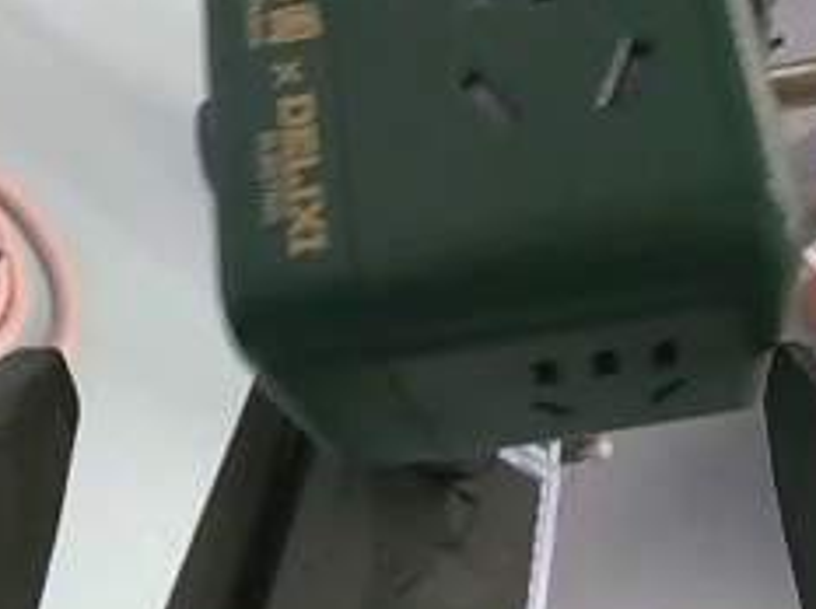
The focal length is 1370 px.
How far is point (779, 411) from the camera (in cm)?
14.5
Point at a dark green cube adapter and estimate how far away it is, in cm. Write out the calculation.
Location: (506, 208)
Opposite edges: (219, 205), (765, 97)
Apparent size = √((765 - 219)² + (205 - 97)²) = 557 px
Actual size ≈ 5.2 cm
Depth = focal length × actual size / apparent size = 1370 × 5.2 / 557 = 12.8 cm
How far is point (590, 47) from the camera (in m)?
0.132
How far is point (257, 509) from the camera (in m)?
0.534
